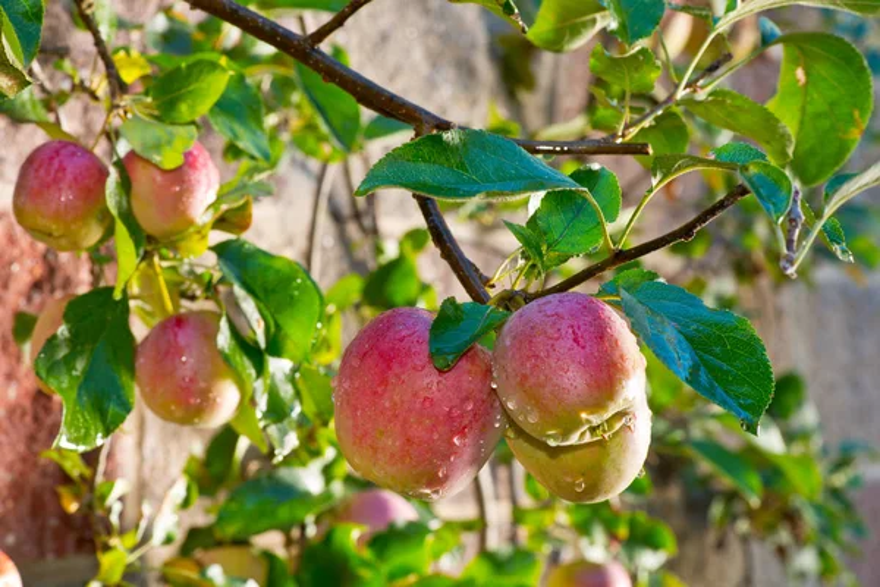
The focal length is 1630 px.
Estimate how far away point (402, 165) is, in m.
0.60
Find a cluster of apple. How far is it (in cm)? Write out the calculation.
Pixel: (493, 396)
Opposite edges: (338, 408), (646, 396)
Span in pixels = sqrt((646 - 338)^2 + (408 - 396)^2) = 308 px
Physical span ≈ 11.8 cm
Depth = focal length * physical span / span in pixels = 1630 * 11.8 / 308 = 62.4 cm
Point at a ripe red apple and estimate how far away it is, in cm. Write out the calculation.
Pixel: (414, 410)
Opposite edges: (365, 327), (461, 487)
Span in pixels = sqrt((461 - 365)^2 + (487 - 327)^2) = 187 px
Physical span ≈ 7.2 cm
Depth = focal length * physical span / span in pixels = 1630 * 7.2 / 187 = 62.8 cm
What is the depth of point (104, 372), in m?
0.76
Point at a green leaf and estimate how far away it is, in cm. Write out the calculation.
Pixel: (464, 169)
Opposite edges: (373, 169), (581, 190)
Span in pixels = sqrt((581 - 373)^2 + (190 - 169)^2) = 209 px
Physical span ≈ 7.8 cm
Depth = focal length * physical span / span in pixels = 1630 * 7.8 / 209 = 60.8 cm
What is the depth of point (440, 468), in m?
0.63
